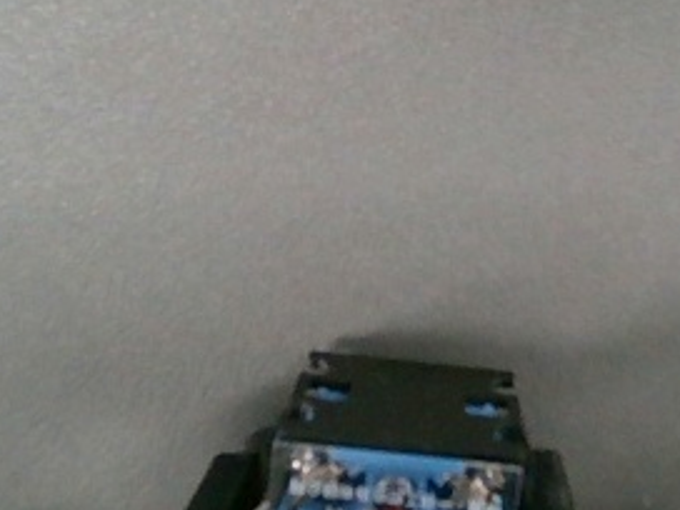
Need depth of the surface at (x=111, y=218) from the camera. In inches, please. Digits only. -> 6.1
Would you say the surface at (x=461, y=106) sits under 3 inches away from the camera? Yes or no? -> No.
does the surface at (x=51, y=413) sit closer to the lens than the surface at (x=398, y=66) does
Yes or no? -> No.
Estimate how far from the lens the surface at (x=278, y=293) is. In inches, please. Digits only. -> 6.1
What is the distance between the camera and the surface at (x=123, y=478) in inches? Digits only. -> 6.6
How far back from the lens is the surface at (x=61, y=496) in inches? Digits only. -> 6.7
